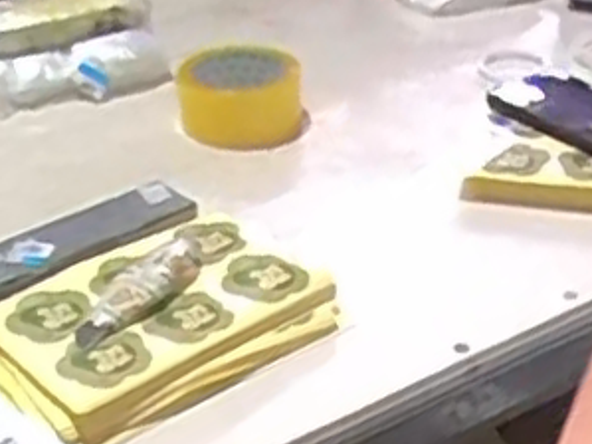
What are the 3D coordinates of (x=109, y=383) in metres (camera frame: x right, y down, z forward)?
(-0.103, 0.090, 0.628)

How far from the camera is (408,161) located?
86.7cm

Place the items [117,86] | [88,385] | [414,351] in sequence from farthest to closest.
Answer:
[117,86], [414,351], [88,385]

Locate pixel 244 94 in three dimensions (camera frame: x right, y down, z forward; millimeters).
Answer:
(-41, -103, 915)

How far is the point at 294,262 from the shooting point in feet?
2.455

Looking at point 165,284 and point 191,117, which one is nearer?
point 165,284

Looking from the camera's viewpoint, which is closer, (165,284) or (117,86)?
(165,284)

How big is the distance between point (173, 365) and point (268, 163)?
0.913 ft

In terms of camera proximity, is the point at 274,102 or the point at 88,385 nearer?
the point at 88,385

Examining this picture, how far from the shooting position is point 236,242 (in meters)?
0.757

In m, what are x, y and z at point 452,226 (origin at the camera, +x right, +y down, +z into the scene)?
(0.109, 0.003, 0.811)

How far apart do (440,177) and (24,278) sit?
31.8 cm

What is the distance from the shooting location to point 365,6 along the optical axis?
45.72 inches

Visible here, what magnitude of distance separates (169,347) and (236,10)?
0.575m

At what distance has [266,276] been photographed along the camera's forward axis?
71.1cm

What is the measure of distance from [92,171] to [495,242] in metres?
0.341

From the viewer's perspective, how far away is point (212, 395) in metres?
0.655

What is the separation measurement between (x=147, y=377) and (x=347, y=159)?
30.1 cm

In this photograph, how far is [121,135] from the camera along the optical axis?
0.963 meters

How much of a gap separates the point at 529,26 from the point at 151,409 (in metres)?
0.684

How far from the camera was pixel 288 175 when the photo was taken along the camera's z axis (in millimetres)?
867

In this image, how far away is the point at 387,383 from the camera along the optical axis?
0.668m

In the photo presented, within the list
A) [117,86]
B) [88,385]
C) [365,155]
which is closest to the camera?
[88,385]
